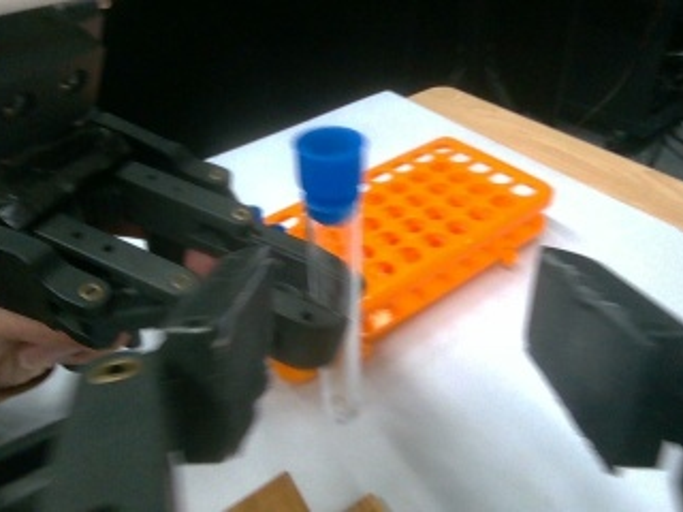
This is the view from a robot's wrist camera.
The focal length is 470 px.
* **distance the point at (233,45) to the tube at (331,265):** 96.5 cm
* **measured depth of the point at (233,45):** 95.9 cm
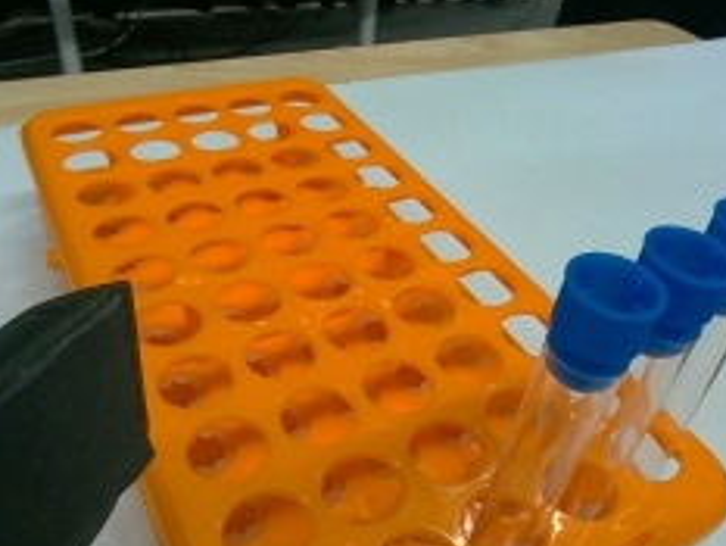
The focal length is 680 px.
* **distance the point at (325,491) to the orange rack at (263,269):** 7.5 cm
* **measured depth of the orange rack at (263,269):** 20.3 cm
